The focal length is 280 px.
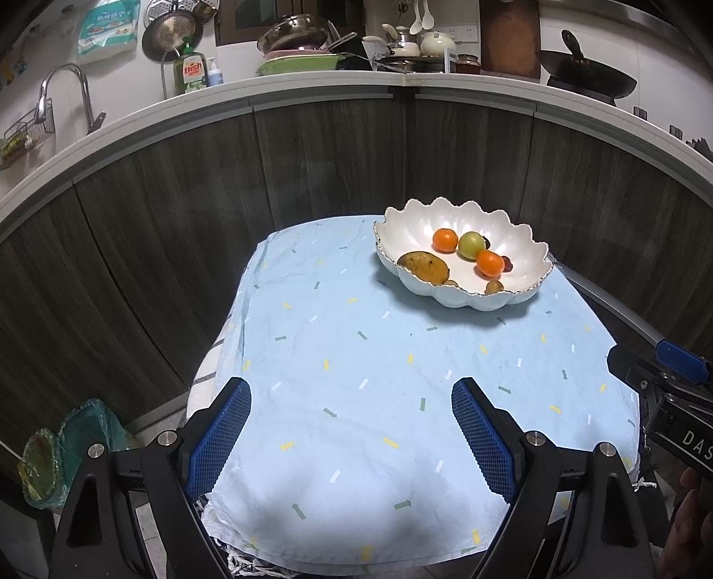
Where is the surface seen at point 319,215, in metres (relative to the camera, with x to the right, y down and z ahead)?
(-0.096, -0.192, 0.718)

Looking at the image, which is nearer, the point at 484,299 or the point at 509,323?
the point at 484,299

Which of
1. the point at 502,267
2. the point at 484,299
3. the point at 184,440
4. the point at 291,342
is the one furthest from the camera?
the point at 502,267

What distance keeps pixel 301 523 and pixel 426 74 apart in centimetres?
87.2

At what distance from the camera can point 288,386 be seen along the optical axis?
0.954ft

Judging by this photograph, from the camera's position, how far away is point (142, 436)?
612 mm

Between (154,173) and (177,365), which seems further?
(177,365)

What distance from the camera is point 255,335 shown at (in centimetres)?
34.9

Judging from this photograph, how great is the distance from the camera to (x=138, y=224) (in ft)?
1.419

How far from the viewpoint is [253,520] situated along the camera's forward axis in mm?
173

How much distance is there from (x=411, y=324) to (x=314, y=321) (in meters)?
0.128

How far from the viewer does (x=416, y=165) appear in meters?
0.777

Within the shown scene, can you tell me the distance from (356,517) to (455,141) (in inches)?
30.29

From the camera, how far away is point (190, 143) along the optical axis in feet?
1.406

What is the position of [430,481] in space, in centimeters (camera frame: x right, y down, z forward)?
(6.6, 16.8, 20.2)

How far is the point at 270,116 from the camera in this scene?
504 millimetres

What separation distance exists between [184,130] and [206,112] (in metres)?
0.055

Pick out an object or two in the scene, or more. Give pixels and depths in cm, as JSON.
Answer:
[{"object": "kitchen counter", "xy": [308, 83], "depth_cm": 48.9}, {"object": "light blue cloth", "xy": [345, 359], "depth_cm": 32.0}]
